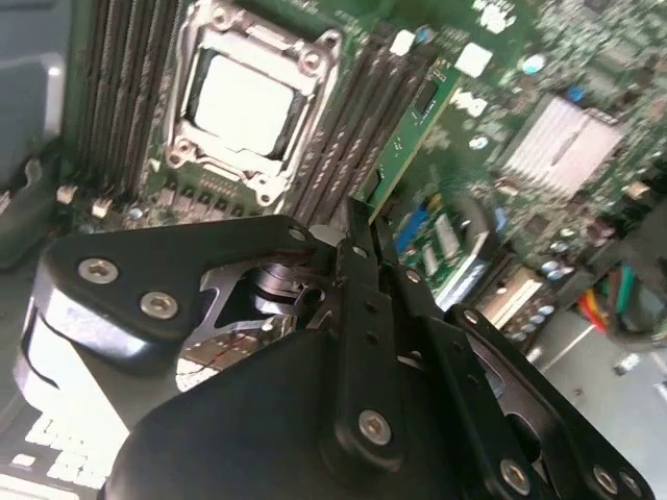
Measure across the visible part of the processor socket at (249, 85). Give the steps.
Physical span ~ 8.4 cm
Opposite edges: (226, 177), (266, 22)
Span in the image = sqrt((266 - 226)**2 + (177 - 22)**2) = 160 px
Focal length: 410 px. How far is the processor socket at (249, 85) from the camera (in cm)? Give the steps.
Depth = focal length * physical span / span in the image = 410 * 8.4 / 160 = 21.5 cm
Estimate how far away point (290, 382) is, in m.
0.07
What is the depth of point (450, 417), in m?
0.08
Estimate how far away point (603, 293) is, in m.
0.24
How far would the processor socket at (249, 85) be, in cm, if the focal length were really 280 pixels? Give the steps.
Depth = focal length * physical span / span in the image = 280 * 8.4 / 160 = 14.7 cm
